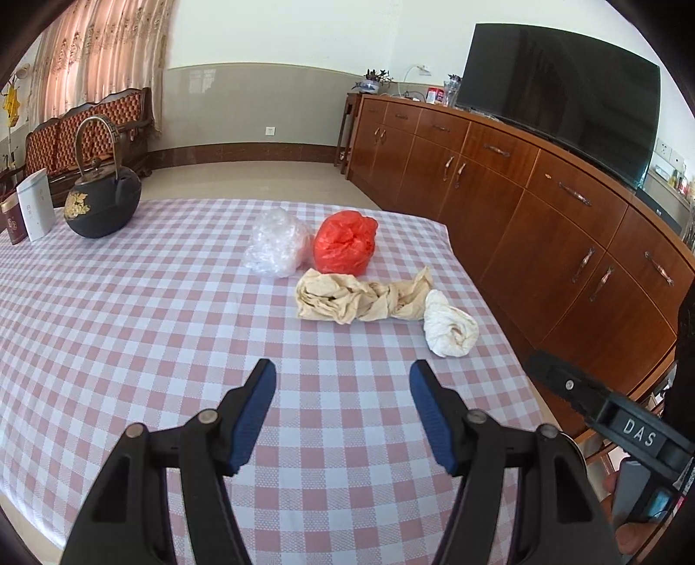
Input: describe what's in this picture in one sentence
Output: An open black gripper faces a checked tabletop with a few crumpled items and a dark kettle on it, in a living room with a TV on a long cabinet.
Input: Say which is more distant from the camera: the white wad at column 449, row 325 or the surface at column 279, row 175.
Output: the surface at column 279, row 175
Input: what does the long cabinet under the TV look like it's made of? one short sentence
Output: It looks like it's made of reddish-brown wood.
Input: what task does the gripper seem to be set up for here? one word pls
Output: Tidying
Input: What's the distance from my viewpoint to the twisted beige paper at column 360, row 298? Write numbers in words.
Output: twenty-one centimetres
